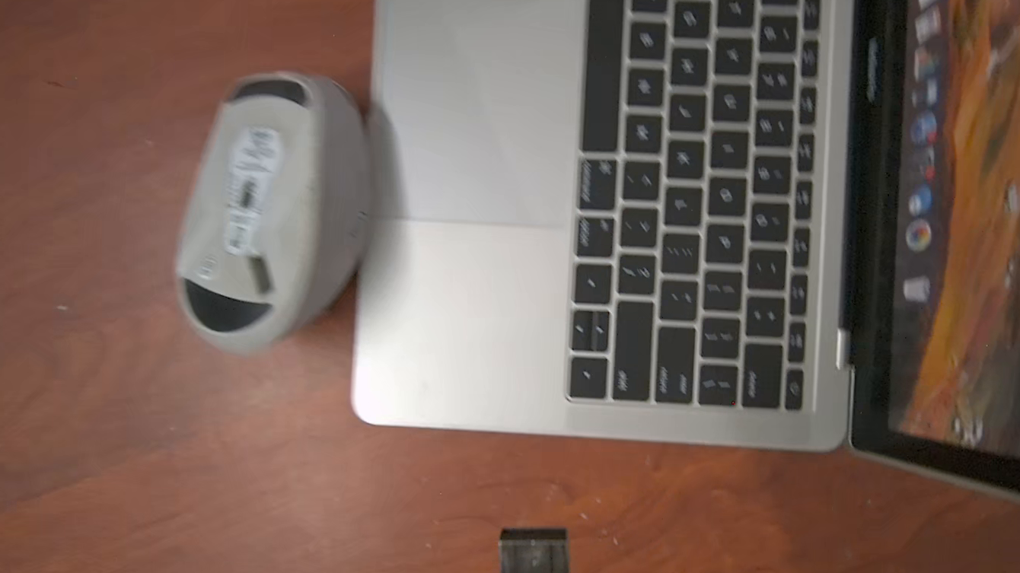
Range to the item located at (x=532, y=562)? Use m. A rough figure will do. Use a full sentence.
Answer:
From where the picture was taken, the item located at (x=532, y=562) is about 0.09 m away.
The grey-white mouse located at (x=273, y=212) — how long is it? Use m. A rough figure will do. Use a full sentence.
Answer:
Judging from the image, the grey-white mouse located at (x=273, y=212) is about 0.10 m long.
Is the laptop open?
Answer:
Yes, the laptop is open.
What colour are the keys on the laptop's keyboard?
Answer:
The keys are black.
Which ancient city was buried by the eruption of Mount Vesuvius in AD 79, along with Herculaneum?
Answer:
Pompeii was buried by the eruption along with Herculaneum.
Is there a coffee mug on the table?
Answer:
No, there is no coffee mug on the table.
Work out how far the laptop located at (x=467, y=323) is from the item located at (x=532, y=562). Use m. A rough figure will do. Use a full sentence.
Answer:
Measured point to point, the laptop located at (x=467, y=323) and the item located at (x=532, y=562) are 0.15 m apart.
